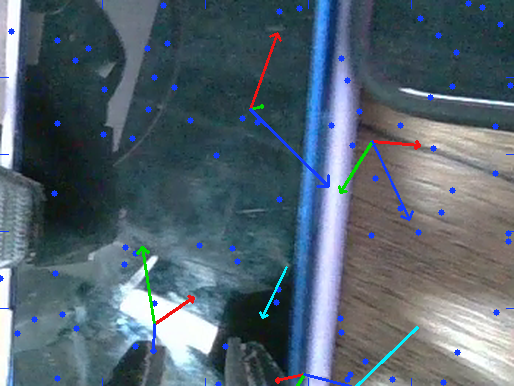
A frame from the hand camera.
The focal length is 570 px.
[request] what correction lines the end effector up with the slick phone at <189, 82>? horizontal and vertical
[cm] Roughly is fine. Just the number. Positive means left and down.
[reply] +0, -4
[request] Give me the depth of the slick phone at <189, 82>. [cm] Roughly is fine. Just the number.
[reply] 11
